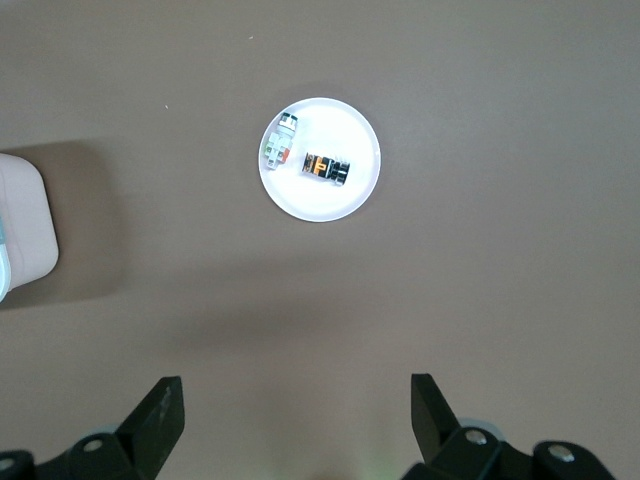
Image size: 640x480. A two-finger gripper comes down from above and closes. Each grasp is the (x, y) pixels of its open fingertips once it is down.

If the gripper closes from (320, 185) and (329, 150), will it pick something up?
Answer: Yes

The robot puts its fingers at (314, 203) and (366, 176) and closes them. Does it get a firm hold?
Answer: No

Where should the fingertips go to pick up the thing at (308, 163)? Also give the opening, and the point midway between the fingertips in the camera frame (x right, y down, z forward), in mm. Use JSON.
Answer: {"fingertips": [[321, 184], [331, 152]], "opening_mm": 50, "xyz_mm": [6, -111, 591]}

